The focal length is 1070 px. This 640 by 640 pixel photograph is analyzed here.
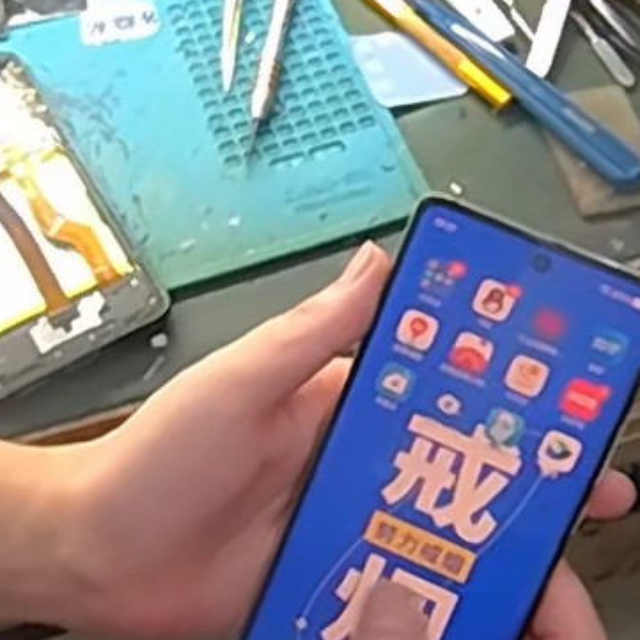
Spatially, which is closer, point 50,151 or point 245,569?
point 245,569

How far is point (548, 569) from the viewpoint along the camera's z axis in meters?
0.319

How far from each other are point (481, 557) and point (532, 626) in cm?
2.4

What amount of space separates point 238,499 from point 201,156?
16.3 centimetres

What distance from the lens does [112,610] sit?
1.028ft

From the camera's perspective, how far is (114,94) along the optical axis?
0.444 m

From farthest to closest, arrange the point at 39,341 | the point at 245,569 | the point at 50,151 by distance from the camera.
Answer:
the point at 50,151 > the point at 39,341 > the point at 245,569

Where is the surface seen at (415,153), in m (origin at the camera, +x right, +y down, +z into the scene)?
(0.038, -0.065, 0.419)

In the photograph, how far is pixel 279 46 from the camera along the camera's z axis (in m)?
0.448

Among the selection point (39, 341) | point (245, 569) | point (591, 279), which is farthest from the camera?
point (39, 341)

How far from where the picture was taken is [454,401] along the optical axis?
31.0 centimetres

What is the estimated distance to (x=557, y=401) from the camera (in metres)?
0.306

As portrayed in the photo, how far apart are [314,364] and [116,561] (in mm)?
77

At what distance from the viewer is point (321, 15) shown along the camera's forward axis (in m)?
0.459

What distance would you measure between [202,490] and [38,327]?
108 millimetres

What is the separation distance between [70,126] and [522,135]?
18.2cm

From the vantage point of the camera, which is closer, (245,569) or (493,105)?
(245,569)

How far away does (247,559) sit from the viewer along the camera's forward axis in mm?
328

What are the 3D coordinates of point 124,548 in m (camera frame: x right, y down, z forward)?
(-0.054, 0.062, 0.302)

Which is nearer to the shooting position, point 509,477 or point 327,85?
point 509,477

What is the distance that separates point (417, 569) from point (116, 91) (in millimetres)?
237

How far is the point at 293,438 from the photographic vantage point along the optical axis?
0.315 m

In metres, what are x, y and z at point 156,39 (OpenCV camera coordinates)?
(-0.072, -0.123, 0.461)
